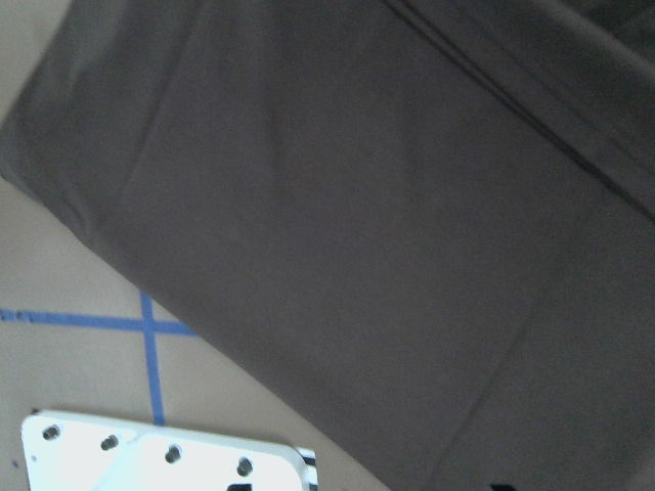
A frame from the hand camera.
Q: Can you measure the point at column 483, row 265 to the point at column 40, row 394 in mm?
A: 376 mm
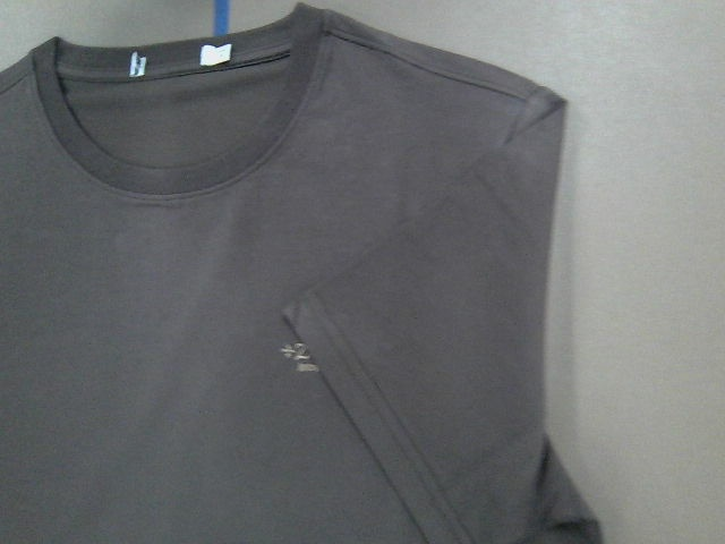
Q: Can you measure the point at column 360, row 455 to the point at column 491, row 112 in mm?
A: 206 mm
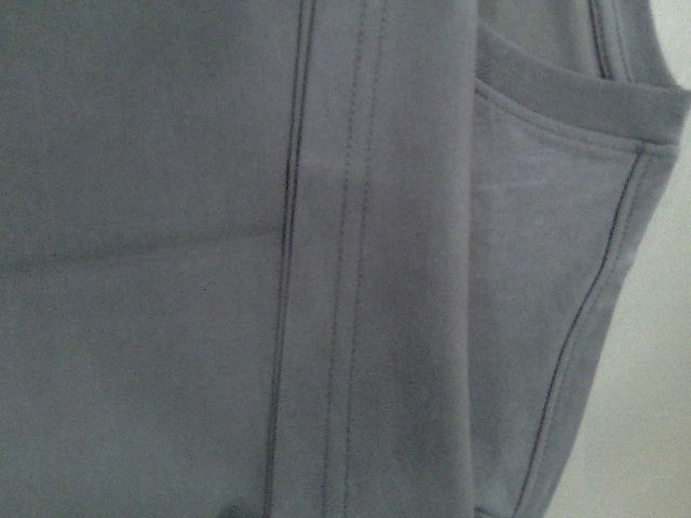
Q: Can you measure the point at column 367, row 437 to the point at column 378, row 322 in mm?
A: 34 mm
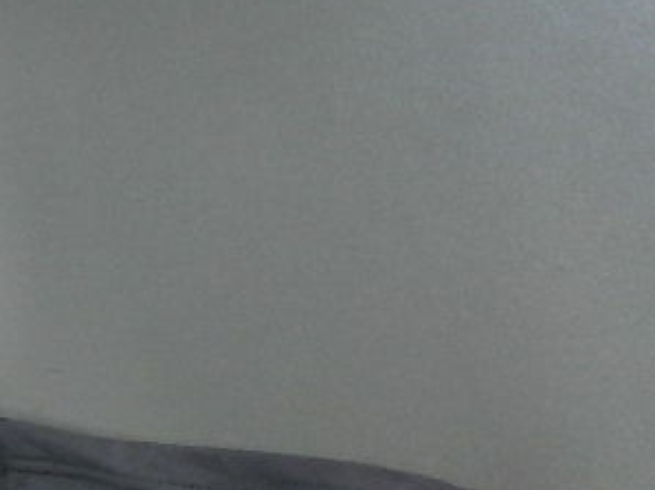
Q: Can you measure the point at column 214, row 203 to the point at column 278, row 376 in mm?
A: 52 mm
